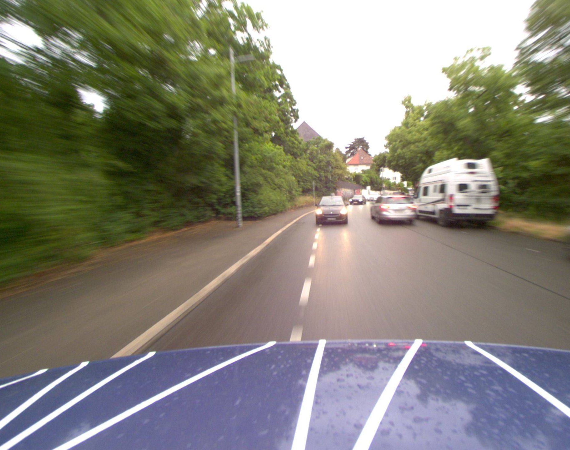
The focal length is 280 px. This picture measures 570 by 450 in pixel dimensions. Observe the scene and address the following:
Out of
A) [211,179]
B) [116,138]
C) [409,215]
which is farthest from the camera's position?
[211,179]

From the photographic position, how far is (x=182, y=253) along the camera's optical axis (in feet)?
28.5

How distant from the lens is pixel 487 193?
1073 centimetres

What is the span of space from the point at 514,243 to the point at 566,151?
21.6ft

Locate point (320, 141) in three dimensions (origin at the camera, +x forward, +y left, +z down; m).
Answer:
(41.25, -5.44, -12.44)

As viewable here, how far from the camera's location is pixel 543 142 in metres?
10.9

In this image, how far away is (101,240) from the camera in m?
9.28

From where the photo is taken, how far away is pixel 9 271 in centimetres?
580

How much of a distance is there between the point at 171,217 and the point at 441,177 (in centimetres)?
1211

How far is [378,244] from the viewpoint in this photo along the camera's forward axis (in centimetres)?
884

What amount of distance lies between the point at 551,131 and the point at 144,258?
1667 cm

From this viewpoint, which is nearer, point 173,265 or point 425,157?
point 173,265

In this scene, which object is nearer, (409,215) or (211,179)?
(409,215)

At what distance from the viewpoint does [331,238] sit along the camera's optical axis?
34.8 feet

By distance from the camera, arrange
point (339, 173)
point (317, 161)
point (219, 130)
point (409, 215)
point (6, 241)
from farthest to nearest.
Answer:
point (339, 173) > point (317, 161) > point (409, 215) > point (219, 130) > point (6, 241)

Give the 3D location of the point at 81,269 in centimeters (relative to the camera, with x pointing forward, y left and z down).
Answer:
(744, 461, 98)

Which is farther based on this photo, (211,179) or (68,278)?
(211,179)

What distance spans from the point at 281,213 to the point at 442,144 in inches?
491

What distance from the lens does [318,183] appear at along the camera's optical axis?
3846 cm

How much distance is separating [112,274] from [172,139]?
6.15 m

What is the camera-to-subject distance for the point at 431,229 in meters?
12.0

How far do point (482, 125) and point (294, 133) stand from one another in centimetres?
2279

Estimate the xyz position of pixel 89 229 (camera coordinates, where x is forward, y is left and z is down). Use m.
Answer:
(9.34, 5.65, 0.08)
